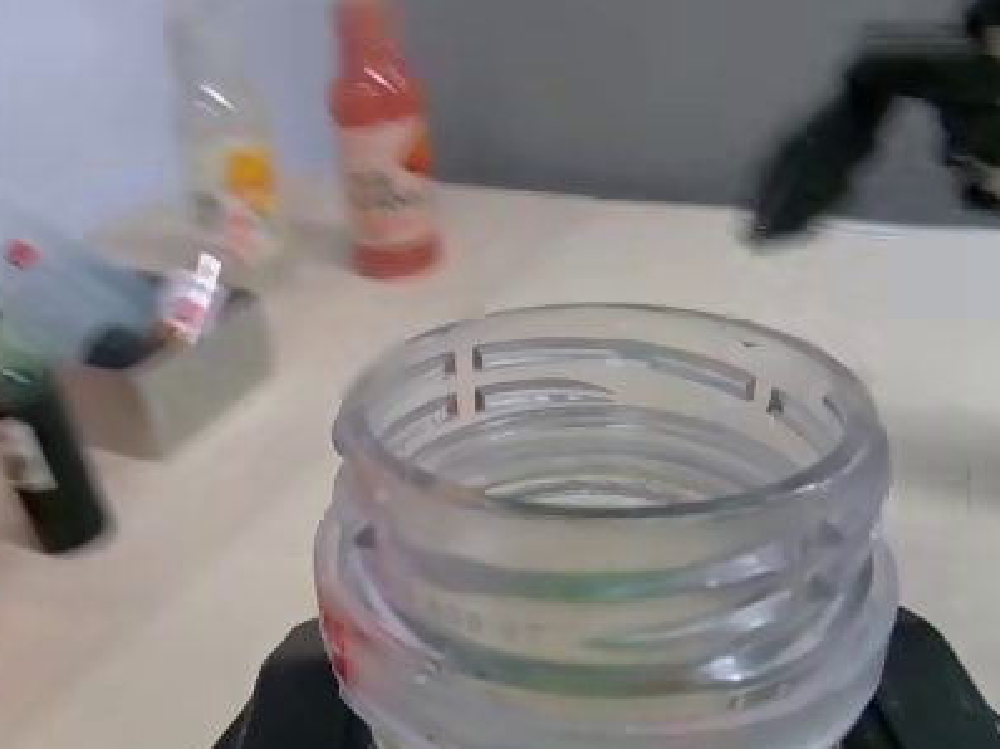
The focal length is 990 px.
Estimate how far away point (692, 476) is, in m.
0.076
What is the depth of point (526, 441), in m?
0.077
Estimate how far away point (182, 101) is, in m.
0.629
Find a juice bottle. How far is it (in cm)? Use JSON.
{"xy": [375, 106], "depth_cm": 63.9}
